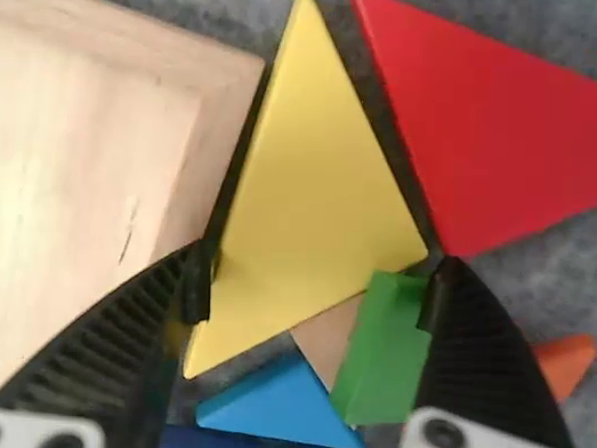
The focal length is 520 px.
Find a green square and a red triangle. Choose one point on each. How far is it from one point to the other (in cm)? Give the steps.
Green square: at (384, 353), depth ≈ 11.8 cm
Red triangle: at (474, 142), depth ≈ 11.2 cm
Gap across the image ≈ 5.1 cm
Depth gap = 11.8 - 11.2 = 0.6 cm
Straight-line distance = sqrt(gap across the image^2 + depth gap^2) = sqrt(5.1^2 + 0.6^2) = 5.1 cm
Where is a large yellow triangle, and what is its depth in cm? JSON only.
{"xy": [308, 176], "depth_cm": 11.0}
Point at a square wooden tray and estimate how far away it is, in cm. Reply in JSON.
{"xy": [74, 26], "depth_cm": 10.6}
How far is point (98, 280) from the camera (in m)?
0.132
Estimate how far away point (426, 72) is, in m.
0.108
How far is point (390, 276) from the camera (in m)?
0.115
